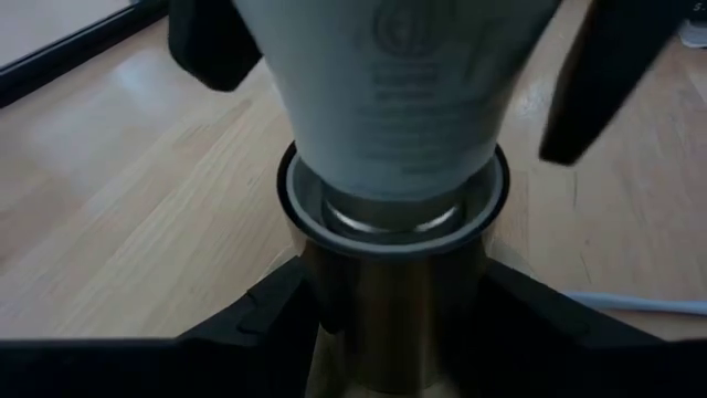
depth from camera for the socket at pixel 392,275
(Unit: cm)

6.4cm

